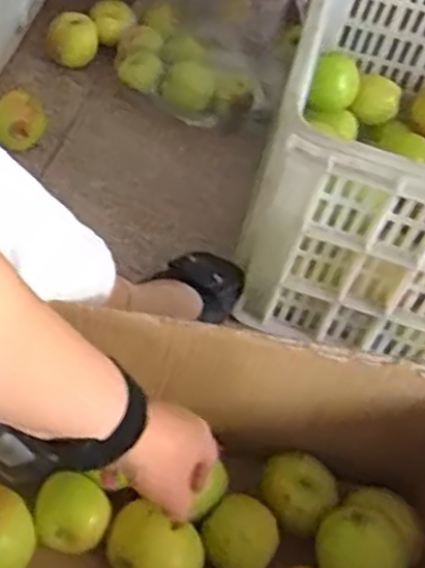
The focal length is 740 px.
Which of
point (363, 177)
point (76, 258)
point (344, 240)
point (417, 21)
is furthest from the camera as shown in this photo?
point (417, 21)

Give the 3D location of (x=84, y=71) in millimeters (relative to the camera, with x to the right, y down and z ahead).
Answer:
(-184, -305, 1022)

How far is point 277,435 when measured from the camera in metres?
0.68

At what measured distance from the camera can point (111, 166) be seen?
94.6 cm

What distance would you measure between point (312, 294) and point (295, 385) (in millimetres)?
164

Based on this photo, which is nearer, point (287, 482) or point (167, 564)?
point (167, 564)

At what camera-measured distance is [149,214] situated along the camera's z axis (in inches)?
35.56

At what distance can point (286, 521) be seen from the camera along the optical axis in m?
0.66

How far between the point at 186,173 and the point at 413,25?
0.33 m

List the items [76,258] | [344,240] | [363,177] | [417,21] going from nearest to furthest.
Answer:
1. [76,258]
2. [363,177]
3. [344,240]
4. [417,21]

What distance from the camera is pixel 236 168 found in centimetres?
96.7

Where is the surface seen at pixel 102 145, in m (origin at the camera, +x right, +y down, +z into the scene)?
(-0.146, -0.185, 0.966)

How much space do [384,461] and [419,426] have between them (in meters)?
0.06

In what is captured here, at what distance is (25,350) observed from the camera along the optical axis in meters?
0.35

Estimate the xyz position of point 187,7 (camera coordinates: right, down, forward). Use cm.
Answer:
(-3.3, -39.4, 101.4)

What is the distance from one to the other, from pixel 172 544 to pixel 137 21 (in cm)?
72.4

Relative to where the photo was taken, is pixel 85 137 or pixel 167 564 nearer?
pixel 167 564

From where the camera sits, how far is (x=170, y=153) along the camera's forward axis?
0.97 m

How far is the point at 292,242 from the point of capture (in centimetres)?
71.7

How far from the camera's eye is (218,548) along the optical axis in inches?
25.15

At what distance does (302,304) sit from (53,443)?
39.8cm

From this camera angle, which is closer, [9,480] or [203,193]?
[9,480]

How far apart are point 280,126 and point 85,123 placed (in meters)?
0.44
